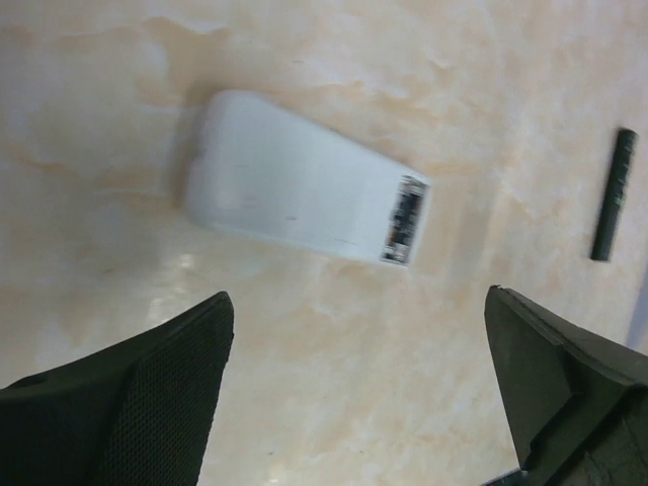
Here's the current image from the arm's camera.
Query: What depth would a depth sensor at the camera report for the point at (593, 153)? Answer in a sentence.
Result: I'd say 42.4 centimeters.
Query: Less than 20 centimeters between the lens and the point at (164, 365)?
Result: Yes
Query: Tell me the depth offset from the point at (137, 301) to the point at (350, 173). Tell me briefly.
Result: Roughly 2.9 centimeters farther from the camera.
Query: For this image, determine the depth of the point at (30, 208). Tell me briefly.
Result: Roughly 14.3 centimeters from the viewpoint.
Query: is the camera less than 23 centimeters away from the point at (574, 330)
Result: Yes
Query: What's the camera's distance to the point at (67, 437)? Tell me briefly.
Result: 6.7 centimeters from the camera.
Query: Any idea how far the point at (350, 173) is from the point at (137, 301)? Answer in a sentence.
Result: That's roughly 10.2 centimeters.
